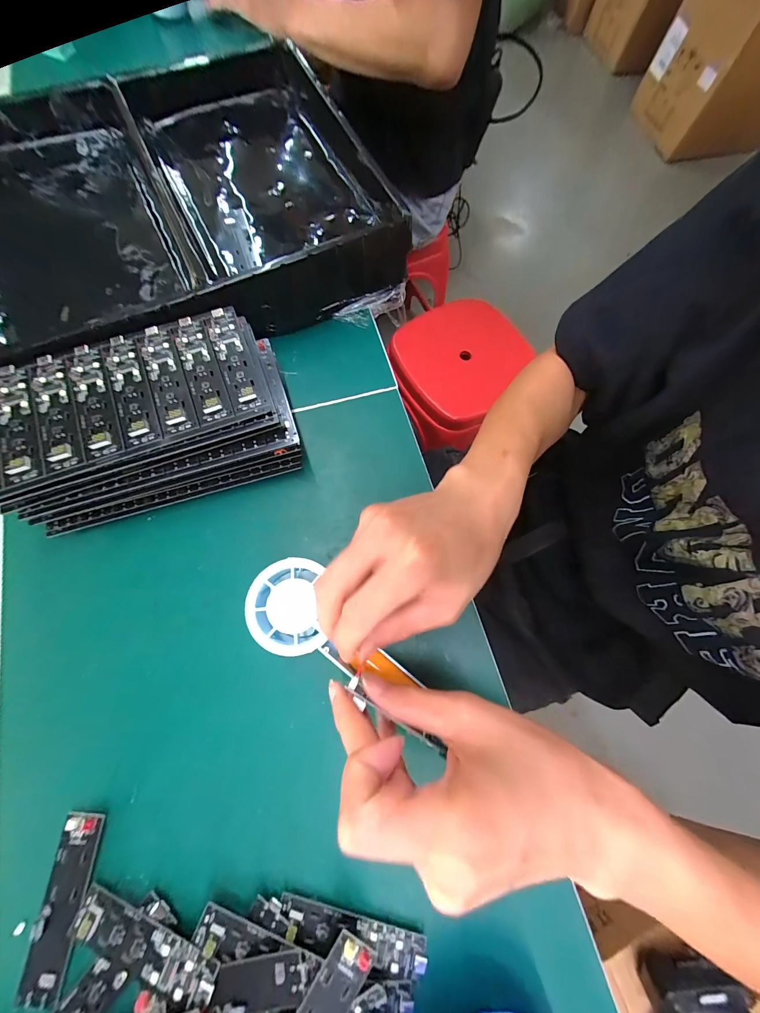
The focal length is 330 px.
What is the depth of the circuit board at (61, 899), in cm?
20.0
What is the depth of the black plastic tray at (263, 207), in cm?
34.5
